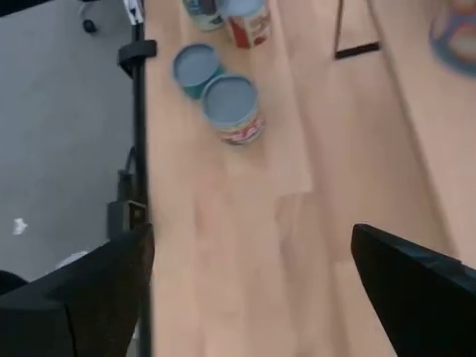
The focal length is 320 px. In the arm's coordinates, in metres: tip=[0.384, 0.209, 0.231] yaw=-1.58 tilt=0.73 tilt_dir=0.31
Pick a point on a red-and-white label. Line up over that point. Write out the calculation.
Red-and-white label: at (248, 28)
Spot straight below the gripper: (301, 271)
Gap right in the picture ≈ -0.042 m
Gap up in the picture ≈ 0.284 m
Picture right, in the arm's axes = (cos(yaw), sin(yaw)) = (cos(-1.58), sin(-1.58)) = (-0.009, -1.000)
Picture up, in the arm's axes = (-sin(yaw), cos(yaw)) = (1.000, -0.009)
Move = gap right × picture right + gap up × picture up = -0.042 × (-0.009, -1.000) + 0.284 × (1.000, -0.009) = (0.284, 0.039) m
New position = tip + move = (0.384, 0.209) + (0.284, 0.039) = (0.668, 0.248) m
Length of the move = √(0.284² + 0.039²) = 0.287 m
Lined up to begin with (within 0.02 m)? 0.287 ≥ 0.02, so no
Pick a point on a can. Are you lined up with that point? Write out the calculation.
Can: at (231, 97)
Spot straight below the gripper: (301, 271)
Gap right in the picture ≈ -0.059 m
Gap up in the picture ≈ 0.179 m
Picture right, in the arm's axes = (cos(yaw), sin(yaw)) = (cos(-1.58), sin(-1.58)) = (-0.009, -1.000)
Picture up, in the arm's axes = (-sin(yaw), cos(yaw)) = (1.000, -0.009)
Move = gap right × picture right + gap up × picture up = -0.059 × (-0.009, -1.000) + 0.179 × (1.000, -0.009) = (0.180, 0.057) m
New position = tip + move = (0.384, 0.209) + (0.180, 0.057) = (0.564, 0.266) m
Length of the move = √(0.180² + 0.057²) = 0.189 m
Lined up (within 0.02 m)? 0.189 ≥ 0.02, so no
